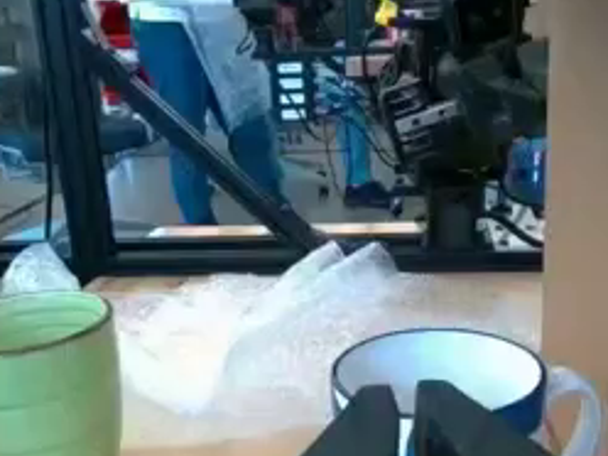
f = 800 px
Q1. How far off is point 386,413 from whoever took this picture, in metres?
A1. 0.095

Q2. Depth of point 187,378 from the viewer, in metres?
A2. 0.554

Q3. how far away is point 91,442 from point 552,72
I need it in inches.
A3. 12.2

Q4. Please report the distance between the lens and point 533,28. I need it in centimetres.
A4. 60.3

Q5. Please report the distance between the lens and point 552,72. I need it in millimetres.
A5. 429

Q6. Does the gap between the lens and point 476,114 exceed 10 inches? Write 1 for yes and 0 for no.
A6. 1

